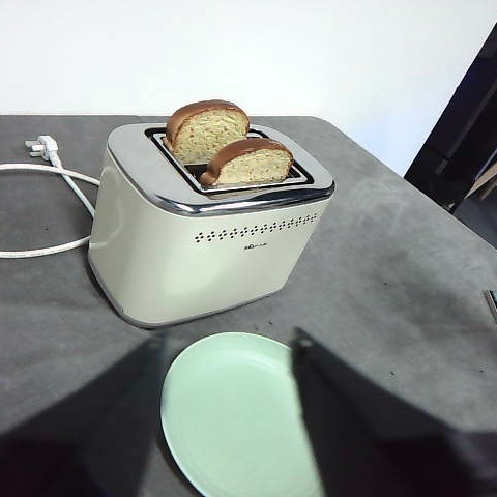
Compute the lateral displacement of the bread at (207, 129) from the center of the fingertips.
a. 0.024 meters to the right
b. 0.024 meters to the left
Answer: b
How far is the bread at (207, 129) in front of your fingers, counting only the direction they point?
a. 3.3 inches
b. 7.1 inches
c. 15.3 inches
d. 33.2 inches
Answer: c
